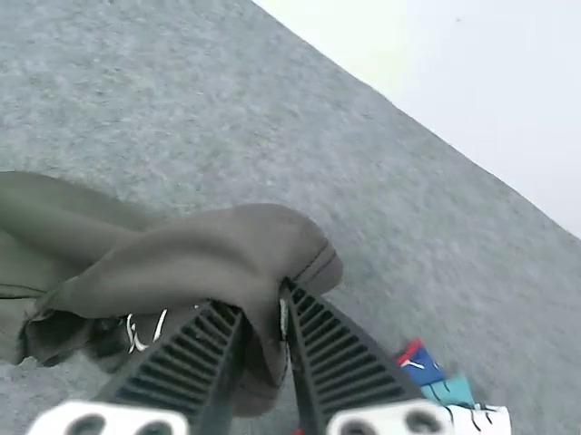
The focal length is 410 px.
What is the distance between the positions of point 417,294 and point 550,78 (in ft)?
0.821

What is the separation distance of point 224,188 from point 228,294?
27.2 cm

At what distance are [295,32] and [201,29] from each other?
10.8 cm

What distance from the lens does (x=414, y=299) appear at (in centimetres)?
43.0

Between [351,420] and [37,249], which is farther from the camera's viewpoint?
[37,249]

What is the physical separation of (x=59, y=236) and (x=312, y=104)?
0.291 meters

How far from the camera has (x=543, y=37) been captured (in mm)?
372

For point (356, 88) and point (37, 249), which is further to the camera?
point (356, 88)

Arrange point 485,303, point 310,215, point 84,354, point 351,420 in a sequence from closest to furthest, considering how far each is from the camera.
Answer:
1. point 351,420
2. point 84,354
3. point 310,215
4. point 485,303

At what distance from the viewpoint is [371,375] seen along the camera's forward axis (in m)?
0.089

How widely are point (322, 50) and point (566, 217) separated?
381 millimetres

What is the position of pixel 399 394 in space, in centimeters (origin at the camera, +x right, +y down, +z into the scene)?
(2.1, 3.7, 8.5)

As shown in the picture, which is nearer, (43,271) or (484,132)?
(43,271)

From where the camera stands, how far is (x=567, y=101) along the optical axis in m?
0.410

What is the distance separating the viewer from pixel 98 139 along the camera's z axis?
0.350m

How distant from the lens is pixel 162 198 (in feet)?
1.172

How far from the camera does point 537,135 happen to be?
1.497 ft

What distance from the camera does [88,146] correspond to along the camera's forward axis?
13.60 inches

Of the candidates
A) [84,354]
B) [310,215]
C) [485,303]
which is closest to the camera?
[84,354]

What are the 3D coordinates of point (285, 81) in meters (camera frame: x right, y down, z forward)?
(-0.015, -0.148, 0.443)

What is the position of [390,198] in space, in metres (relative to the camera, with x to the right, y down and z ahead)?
(0.101, -0.022, 0.455)

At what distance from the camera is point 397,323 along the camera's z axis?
41.4 centimetres

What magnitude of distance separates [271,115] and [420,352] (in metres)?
0.278
